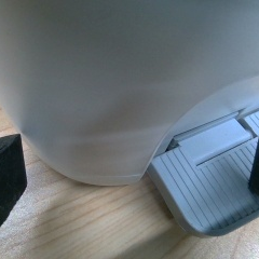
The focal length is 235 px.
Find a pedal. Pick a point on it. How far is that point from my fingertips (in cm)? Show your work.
Where the fingertips would meet: at (133, 145), depth ~ 11.4 cm
Pedal: at (214, 178), depth ~ 8.8 cm
Forward = object depth - fingertip depth = 8.8 - 11.4 = -2.6 cm
Right of the fingertips ~ 2.9 cm
Down from the fingertips ~ 1.1 cm
Straight-line distance = sqrt(forward**2 + right**2 + down**2) = sqrt((-2.6)**2 + 2.9**2 + 1.1**2) = 4.0 cm
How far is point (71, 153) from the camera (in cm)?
8.4
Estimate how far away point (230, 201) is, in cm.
8.5
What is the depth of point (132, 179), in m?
0.091
